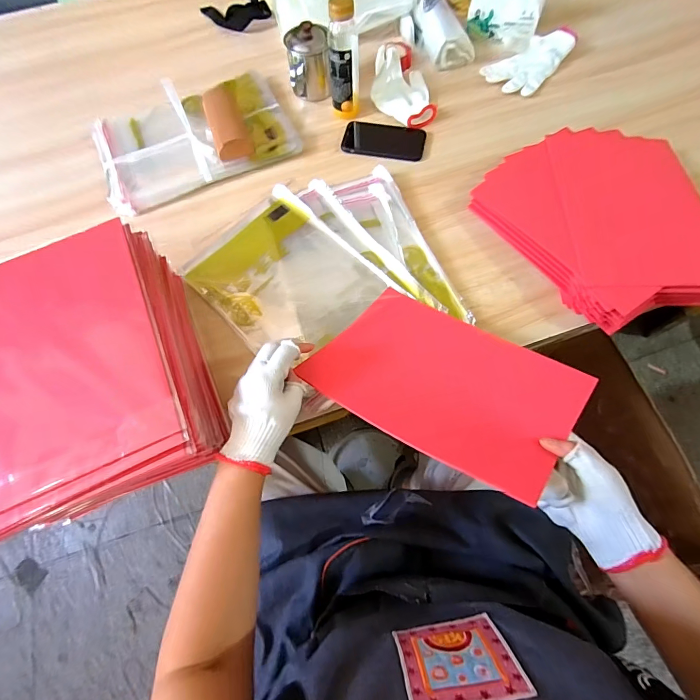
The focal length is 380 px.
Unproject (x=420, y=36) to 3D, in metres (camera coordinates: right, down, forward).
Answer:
(0.143, -0.635, 0.761)

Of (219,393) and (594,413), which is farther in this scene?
(594,413)

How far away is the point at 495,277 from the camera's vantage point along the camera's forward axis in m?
0.581

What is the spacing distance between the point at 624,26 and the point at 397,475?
113.0cm

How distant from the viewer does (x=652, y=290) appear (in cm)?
50.8

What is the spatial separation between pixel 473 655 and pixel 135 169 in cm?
83.2

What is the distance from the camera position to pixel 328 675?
0.872ft

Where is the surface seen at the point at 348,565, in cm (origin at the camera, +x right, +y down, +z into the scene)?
(-0.2, 27.4, 47.7)

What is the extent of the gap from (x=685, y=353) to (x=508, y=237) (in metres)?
1.204

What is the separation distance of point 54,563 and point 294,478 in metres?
1.072

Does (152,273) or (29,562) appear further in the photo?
(29,562)

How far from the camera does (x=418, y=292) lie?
1.825 feet

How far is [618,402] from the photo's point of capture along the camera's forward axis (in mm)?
917

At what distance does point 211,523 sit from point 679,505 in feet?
3.153

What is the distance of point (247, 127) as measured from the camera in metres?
0.682

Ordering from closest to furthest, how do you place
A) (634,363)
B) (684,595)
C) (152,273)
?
(684,595) < (152,273) < (634,363)

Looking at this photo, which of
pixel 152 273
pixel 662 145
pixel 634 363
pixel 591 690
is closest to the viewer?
pixel 591 690

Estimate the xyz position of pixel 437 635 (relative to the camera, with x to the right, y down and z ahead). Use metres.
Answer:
(0.069, 0.226, 0.298)

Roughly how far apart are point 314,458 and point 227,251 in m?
0.390

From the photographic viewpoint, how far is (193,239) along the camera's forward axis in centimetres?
62.3

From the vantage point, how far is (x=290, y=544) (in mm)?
508

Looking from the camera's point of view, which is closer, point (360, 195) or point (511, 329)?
point (511, 329)

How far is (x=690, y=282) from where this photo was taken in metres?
0.507
